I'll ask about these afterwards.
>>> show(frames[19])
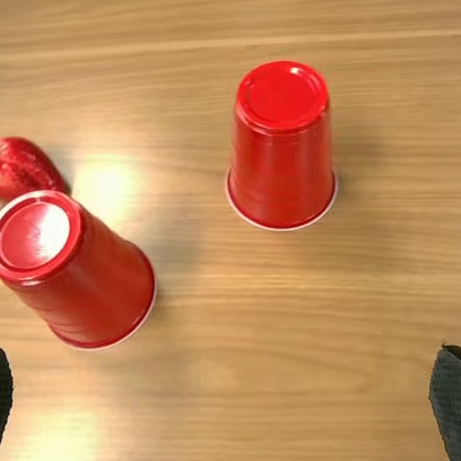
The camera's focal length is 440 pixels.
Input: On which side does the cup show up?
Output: left
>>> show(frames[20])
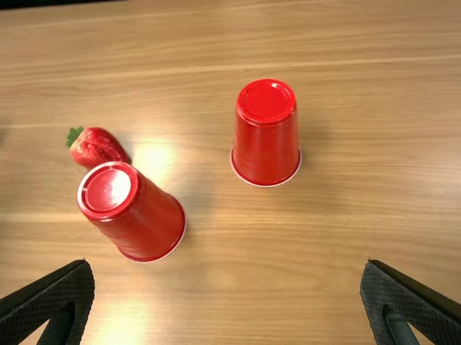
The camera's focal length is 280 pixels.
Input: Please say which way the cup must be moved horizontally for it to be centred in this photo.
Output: right
